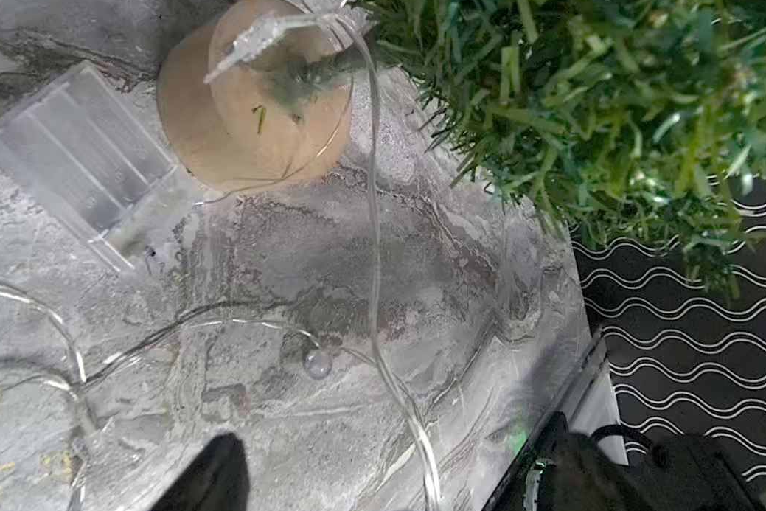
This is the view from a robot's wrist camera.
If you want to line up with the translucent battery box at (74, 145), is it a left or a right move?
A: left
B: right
A
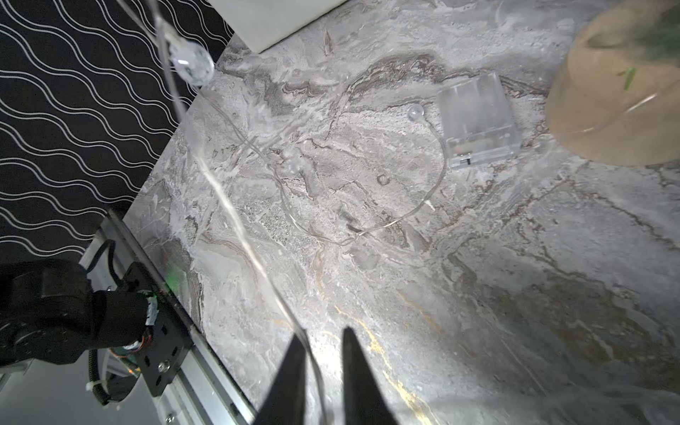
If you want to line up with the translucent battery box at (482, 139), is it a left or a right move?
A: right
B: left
A
